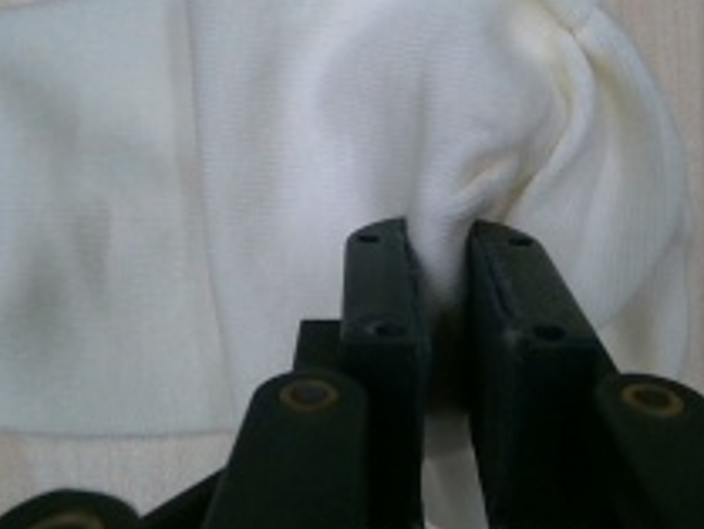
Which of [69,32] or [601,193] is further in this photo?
[69,32]

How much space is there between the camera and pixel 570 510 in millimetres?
74

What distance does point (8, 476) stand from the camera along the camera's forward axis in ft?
0.46

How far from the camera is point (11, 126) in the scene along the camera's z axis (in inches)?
5.34

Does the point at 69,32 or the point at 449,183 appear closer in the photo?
the point at 449,183

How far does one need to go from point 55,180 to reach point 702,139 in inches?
4.71

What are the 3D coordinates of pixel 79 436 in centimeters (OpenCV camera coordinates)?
(-5.1, 3.2, 14.0)

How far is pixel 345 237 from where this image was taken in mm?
96

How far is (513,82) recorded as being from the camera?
87 millimetres

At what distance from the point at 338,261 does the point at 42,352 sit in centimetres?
6.8

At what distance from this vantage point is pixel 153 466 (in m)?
0.14

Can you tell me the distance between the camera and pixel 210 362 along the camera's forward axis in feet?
0.45

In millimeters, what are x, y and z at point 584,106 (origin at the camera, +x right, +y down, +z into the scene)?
(29, -20, 90)

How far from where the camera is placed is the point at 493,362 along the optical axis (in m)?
0.08

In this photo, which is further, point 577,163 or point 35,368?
point 35,368

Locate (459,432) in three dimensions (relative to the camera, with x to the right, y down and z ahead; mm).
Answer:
(13, 21, 92)

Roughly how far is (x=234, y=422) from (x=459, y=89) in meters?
0.08

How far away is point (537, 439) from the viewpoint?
0.238 feet

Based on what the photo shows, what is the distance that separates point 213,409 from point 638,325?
0.08m
